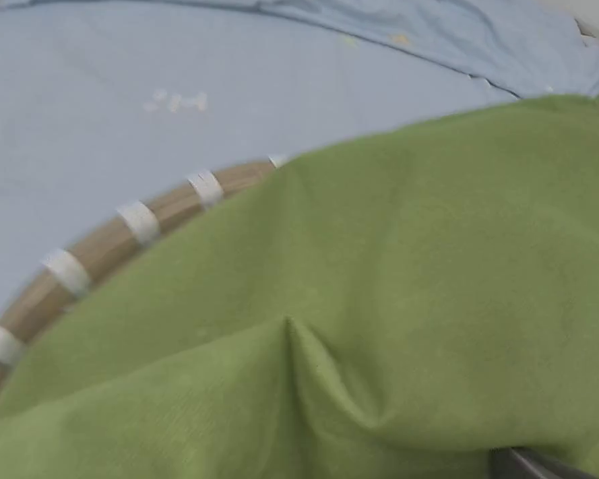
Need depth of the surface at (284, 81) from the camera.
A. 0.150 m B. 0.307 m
B
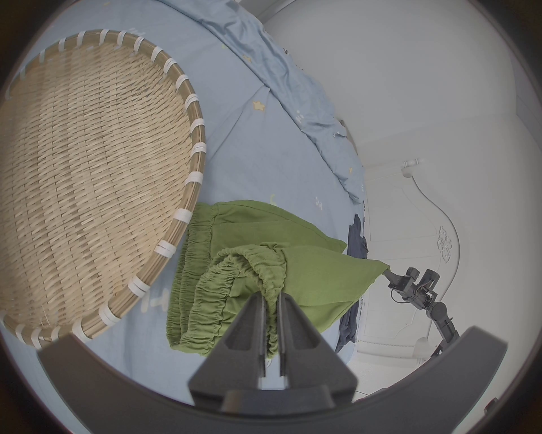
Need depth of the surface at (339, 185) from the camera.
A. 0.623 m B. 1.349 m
A
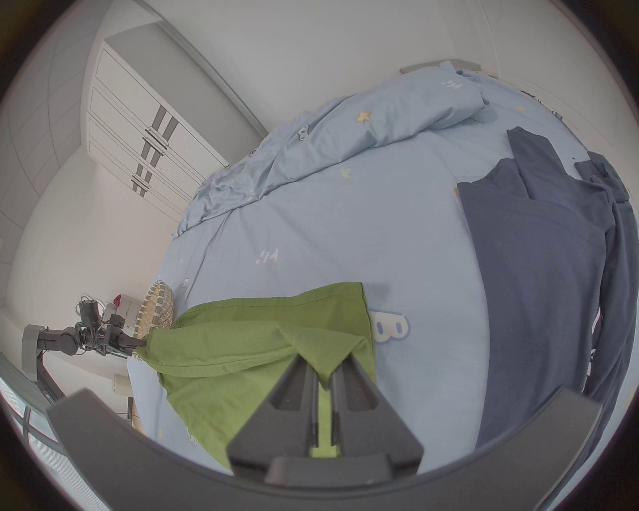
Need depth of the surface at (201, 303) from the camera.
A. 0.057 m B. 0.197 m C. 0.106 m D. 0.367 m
D
